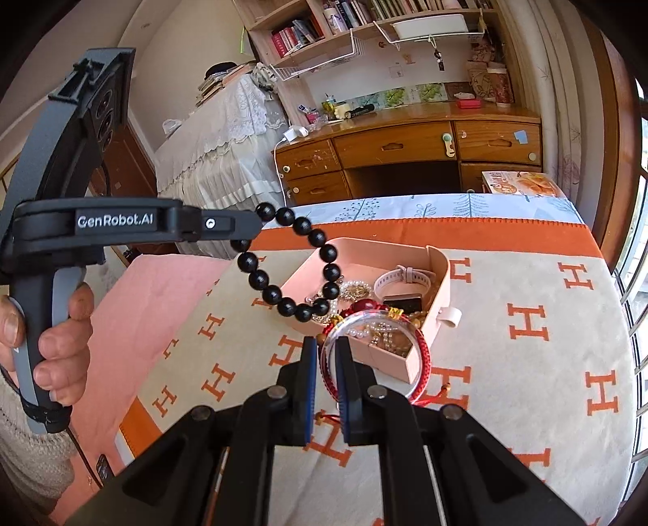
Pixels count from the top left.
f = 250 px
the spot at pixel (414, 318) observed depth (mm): 242
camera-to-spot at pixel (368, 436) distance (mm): 67
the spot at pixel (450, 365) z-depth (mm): 198
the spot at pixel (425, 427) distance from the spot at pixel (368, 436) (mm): 19
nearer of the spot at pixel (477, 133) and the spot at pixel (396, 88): spot at pixel (477, 133)
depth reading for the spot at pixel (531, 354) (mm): 164
